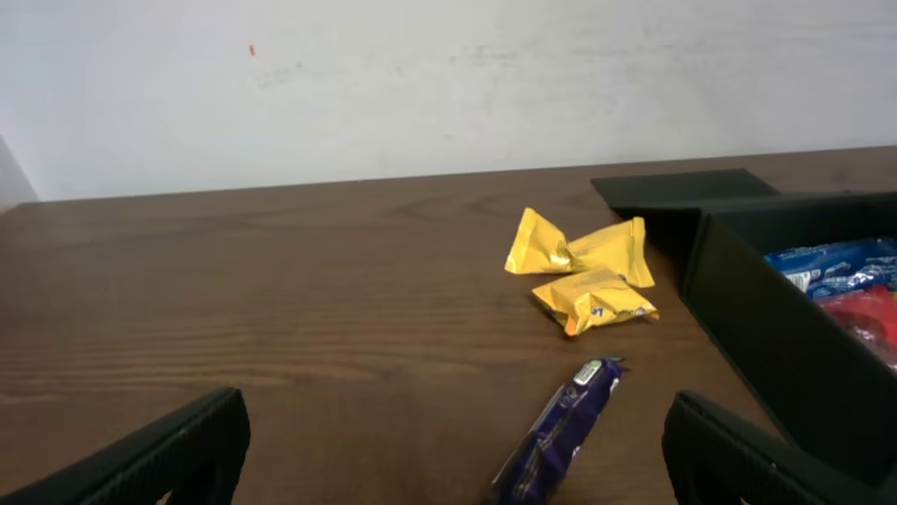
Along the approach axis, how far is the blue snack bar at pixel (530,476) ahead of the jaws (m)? ~0.085 m.
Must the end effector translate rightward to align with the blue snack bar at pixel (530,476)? Yes.
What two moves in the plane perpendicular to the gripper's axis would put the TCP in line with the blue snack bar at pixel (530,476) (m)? Right 0.040 m, then down 0.129 m.
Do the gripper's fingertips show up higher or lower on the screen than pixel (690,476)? Higher.
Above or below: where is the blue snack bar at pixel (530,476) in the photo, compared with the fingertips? Below.
